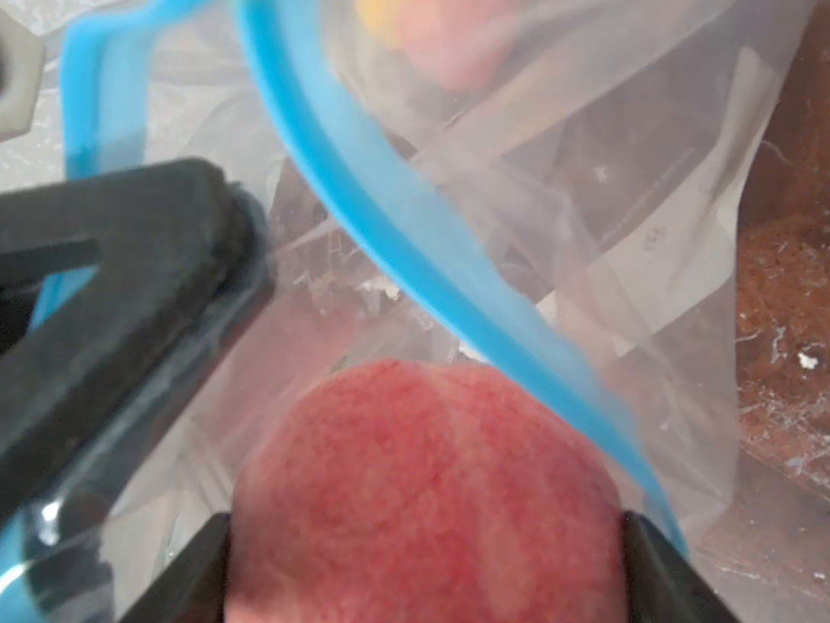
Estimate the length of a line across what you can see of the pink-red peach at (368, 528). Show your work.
Actual span ≈ 6.3 cm
Endpoints: (231, 528), (621, 528)
Span in the image = 621 - 231 = 390 px
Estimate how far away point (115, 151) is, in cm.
7.9
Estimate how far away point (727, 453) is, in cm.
21.9
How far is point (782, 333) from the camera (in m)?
0.212
